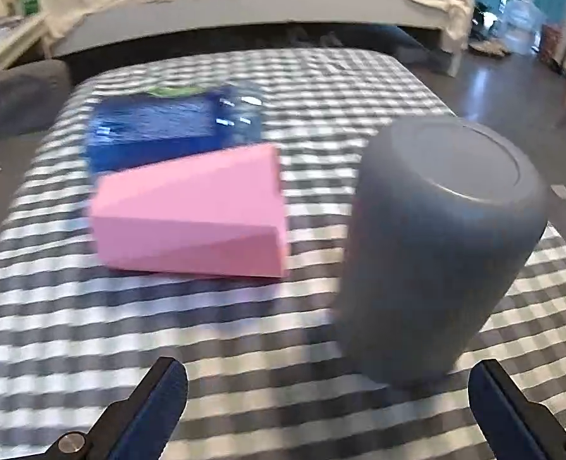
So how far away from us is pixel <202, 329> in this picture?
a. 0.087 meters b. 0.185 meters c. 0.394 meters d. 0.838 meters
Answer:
b.
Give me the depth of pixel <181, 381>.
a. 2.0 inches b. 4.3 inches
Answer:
b.
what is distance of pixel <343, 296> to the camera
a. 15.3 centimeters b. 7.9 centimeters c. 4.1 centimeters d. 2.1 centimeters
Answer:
a.
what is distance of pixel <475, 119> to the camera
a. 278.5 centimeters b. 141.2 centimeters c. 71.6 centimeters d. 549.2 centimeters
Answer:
b.
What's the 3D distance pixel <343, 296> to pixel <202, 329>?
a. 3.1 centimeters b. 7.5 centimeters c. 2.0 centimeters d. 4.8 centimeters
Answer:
b.
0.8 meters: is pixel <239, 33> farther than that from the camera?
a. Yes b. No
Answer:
a.
